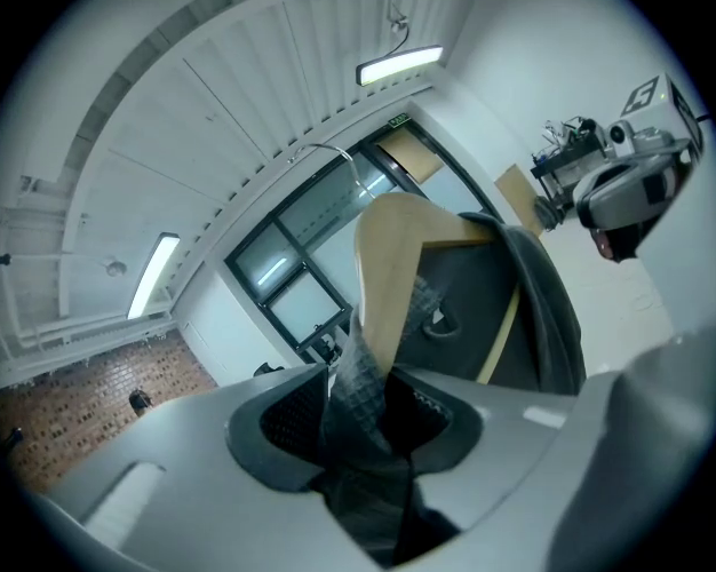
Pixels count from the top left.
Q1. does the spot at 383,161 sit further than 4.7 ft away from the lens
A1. yes

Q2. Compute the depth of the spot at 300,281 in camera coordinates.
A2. 7.2 ft

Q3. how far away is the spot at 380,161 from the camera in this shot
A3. 6.8 ft

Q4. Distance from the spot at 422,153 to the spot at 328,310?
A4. 8.5 ft

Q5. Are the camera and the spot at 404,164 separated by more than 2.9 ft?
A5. yes

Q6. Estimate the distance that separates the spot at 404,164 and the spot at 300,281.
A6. 7.1 ft

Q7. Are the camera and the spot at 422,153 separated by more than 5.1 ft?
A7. yes

